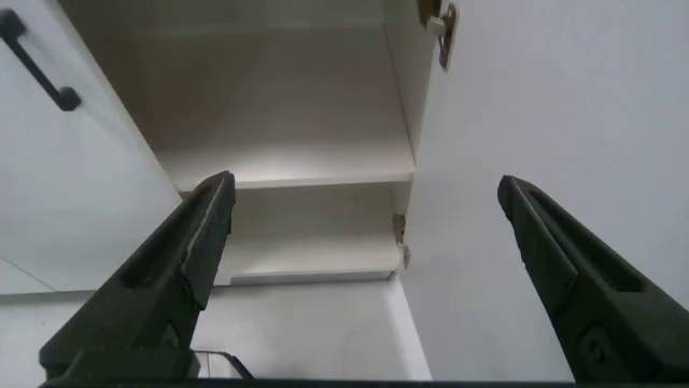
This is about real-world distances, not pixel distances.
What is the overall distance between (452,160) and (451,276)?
15.4cm

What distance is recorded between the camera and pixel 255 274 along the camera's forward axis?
751 mm

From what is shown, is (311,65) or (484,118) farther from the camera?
(311,65)

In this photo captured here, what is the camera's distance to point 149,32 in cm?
76.5

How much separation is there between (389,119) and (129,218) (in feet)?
1.56

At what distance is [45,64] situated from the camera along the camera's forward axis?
0.36m

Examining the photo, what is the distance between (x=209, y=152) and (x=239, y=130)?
6.8 centimetres

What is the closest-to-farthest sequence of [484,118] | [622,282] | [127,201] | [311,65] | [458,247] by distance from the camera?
[622,282]
[484,118]
[458,247]
[127,201]
[311,65]

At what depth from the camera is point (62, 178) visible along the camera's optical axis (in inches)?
19.69

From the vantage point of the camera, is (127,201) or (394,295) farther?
(394,295)

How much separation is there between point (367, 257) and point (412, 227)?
18.6 centimetres

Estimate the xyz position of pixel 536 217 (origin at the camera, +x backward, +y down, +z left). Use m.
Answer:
(-0.100, 0.007, -0.056)

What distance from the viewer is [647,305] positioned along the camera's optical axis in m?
0.07

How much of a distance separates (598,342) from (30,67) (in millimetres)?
476

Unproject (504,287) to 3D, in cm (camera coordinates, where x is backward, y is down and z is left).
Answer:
(-31.3, 8.6, -14.5)

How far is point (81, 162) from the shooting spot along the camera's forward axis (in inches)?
18.64

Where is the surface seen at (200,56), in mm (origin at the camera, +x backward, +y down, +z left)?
(-738, -286, 299)

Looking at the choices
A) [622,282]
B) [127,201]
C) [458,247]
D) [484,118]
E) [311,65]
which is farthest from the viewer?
[311,65]

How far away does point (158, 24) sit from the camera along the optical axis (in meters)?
0.75

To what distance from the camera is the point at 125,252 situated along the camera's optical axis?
66.9cm

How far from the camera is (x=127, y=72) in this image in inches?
28.54

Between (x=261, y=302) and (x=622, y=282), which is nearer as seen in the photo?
(x=622, y=282)

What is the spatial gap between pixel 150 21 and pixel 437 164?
2.294 feet
